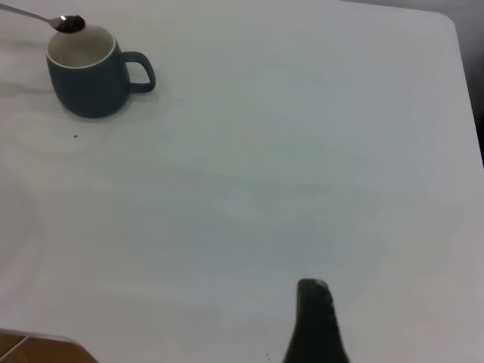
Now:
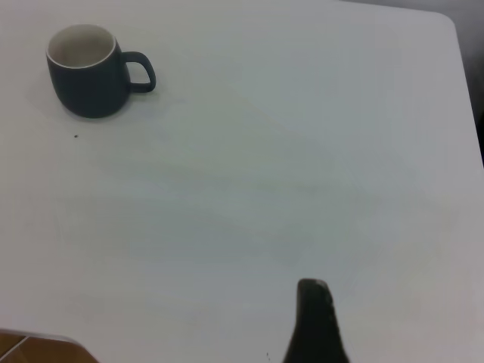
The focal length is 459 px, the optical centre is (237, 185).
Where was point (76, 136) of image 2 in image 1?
[75, 136]
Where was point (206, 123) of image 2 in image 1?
[206, 123]
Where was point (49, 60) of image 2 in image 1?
[49, 61]
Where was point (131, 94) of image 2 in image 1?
[131, 94]
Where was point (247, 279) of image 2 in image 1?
[246, 280]
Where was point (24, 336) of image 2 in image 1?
[24, 336]
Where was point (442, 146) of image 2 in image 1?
[441, 147]
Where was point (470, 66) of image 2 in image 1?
[471, 67]
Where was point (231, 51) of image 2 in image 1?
[231, 51]
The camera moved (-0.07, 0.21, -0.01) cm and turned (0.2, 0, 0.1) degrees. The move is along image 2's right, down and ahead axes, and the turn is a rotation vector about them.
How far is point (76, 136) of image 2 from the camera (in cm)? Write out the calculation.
In image 1: (75, 136)
Lens distortion: small
Corrected for the turn = (75, 136) rotated by (-0.2, 0, -0.1) degrees = (75, 138)
Shift in y = 138 - 136 = 2 px, too small to triangulate
Estimated depth ~ 59.2 cm
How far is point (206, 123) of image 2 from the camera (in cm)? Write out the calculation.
In image 1: (206, 123)
Lens distortion: small
Corrected for the turn = (206, 123) rotated by (-0.2, 0, -0.1) degrees = (206, 125)
Shift in y = 125 - 123 = 2 px, too small to triangulate
Estimated depth ~ 61.0 cm
